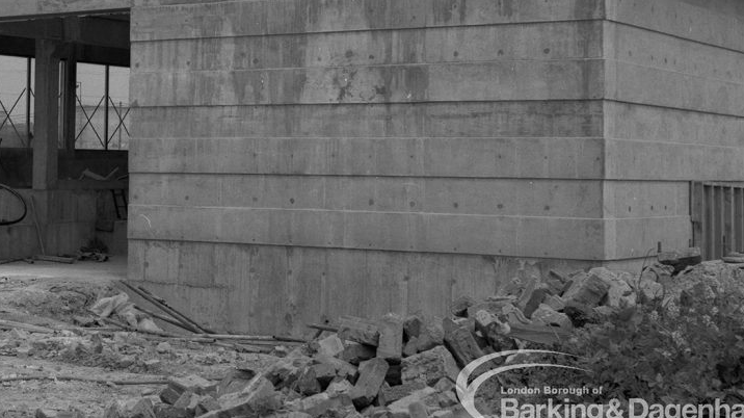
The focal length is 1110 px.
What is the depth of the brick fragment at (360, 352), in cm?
1078.9
